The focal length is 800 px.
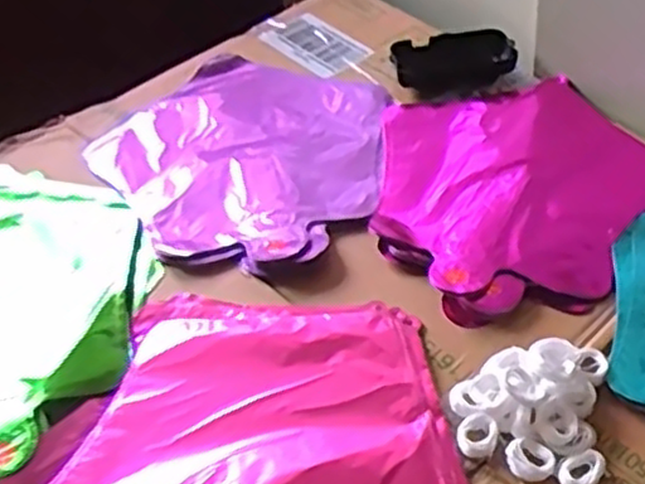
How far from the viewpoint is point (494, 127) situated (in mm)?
674

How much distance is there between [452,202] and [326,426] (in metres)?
0.211

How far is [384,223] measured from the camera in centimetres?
60.6

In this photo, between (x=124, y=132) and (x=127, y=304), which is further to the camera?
(x=124, y=132)

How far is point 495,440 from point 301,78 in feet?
1.366

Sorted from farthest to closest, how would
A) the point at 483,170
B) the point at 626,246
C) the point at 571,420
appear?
the point at 483,170 → the point at 626,246 → the point at 571,420

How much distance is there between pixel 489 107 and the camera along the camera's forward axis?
0.703 metres

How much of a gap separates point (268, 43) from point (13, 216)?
288mm

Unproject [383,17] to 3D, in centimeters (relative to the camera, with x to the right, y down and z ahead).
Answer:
(6.6, -22.5, 83.4)

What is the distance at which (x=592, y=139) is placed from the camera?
0.649 m

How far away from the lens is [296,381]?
1.697 ft

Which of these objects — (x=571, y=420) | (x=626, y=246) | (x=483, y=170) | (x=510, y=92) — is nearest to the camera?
(x=571, y=420)

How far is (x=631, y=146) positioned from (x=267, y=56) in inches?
13.74

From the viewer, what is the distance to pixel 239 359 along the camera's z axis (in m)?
0.536

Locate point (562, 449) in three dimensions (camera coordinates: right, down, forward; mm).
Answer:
(142, 123, 449)

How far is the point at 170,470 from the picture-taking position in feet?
1.588

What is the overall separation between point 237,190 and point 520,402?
11.49 inches

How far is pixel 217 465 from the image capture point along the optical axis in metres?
0.480

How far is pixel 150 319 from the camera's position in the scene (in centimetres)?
58.3

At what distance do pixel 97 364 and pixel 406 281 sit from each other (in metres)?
0.213

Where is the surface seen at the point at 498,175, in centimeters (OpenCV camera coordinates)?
(13.9, -5.2, 62.3)

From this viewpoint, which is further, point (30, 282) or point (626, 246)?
point (30, 282)
